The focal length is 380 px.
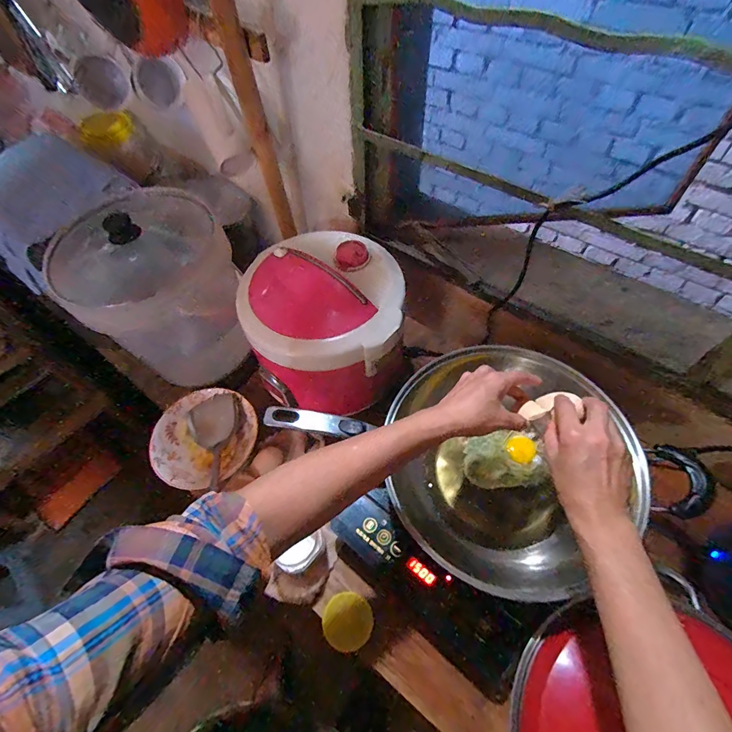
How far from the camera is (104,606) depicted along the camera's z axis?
0.722 feet

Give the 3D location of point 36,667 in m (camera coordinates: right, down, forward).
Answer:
(-0.159, 0.145, 0.185)

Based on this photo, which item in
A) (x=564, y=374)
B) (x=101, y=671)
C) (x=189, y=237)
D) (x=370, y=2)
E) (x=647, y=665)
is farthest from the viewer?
(x=189, y=237)

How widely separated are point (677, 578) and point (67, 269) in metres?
0.94

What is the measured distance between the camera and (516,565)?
50.6cm

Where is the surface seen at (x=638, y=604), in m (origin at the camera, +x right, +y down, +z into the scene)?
(0.197, 0.172, 0.277)

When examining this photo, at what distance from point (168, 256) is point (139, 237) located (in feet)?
0.20

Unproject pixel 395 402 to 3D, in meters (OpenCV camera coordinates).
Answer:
(0.042, 0.054, 0.556)

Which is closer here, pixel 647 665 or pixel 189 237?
pixel 647 665

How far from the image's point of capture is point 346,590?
0.55 meters

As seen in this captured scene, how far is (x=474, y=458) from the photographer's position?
587mm

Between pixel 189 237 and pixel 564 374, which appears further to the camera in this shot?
pixel 189 237

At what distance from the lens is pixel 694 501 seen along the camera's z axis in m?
0.46

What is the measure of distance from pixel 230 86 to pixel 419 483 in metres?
0.65

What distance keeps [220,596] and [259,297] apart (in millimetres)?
443

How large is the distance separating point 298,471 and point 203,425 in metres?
0.42

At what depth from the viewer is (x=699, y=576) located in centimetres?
53.2

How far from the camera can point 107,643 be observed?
20.8 cm

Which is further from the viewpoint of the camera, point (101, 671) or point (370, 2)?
point (370, 2)

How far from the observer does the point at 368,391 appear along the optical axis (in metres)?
0.70

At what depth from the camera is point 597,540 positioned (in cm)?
32.0

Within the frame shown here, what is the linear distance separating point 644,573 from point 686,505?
243 mm

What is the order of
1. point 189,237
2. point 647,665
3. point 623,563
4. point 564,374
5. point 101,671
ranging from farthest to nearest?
point 189,237 → point 564,374 → point 623,563 → point 647,665 → point 101,671
